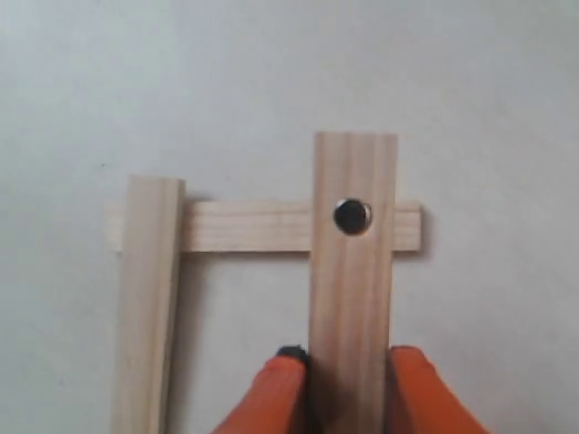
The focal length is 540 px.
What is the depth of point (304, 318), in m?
0.192
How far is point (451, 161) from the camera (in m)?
0.194
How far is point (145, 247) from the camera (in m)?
0.183
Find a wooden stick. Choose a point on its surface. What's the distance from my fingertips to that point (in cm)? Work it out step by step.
Where the fingertips would meet: pixel (349, 385), depth ~ 12.0 cm
Wooden stick: pixel (153, 218), depth ~ 18.2 cm
Forward = object depth - fingertip depth = 18.2 - 12.0 = 6.2 cm
Right of the fingertips ~ -6.6 cm
Down from the fingertips ~ -4.0 cm
Distance = sqrt(forward**2 + right**2 + down**2) = sqrt(6.2**2 + (-6.6)**2 + (-4.0)**2) = 9.9 cm
